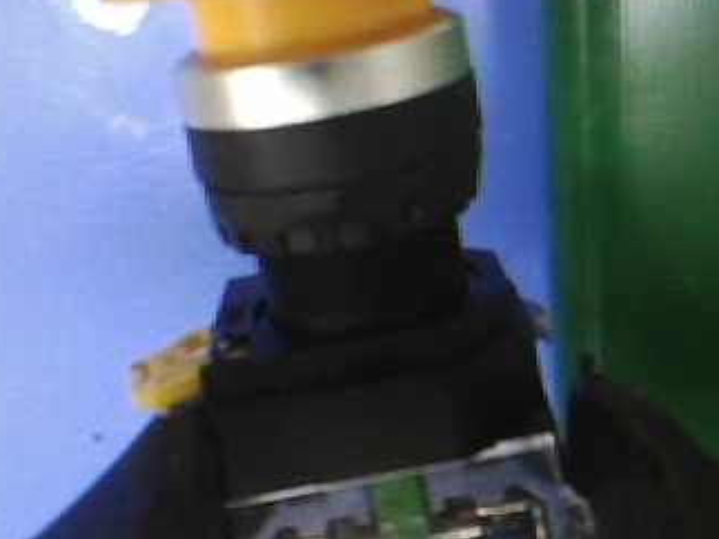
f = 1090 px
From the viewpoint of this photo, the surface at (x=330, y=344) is 0.111 m away.
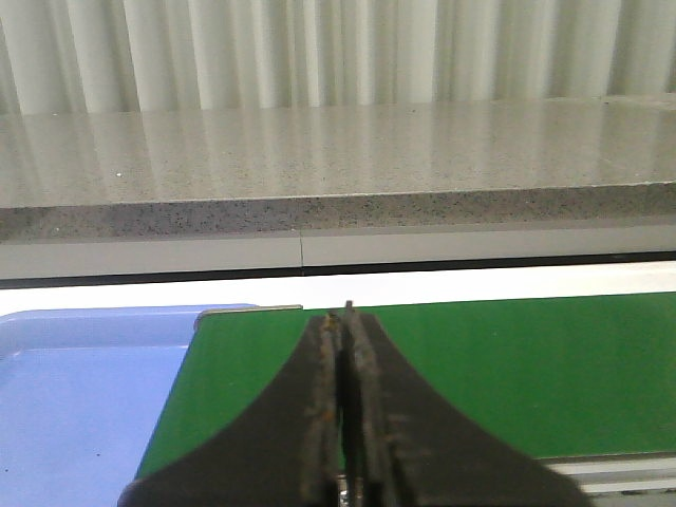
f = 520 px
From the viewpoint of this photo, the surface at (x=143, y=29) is 0.990 m away.
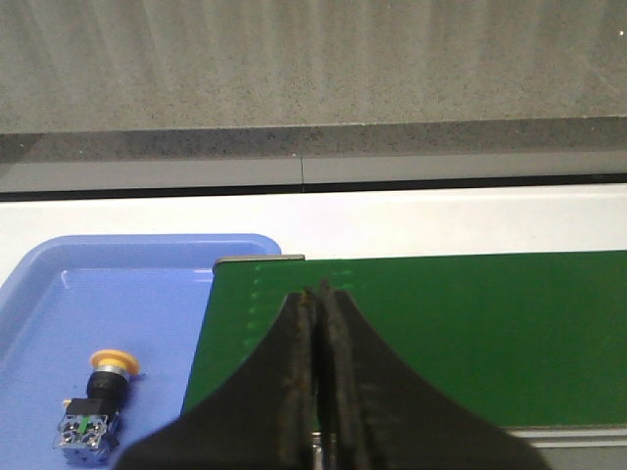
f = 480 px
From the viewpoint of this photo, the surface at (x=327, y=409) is 0.097 m away.
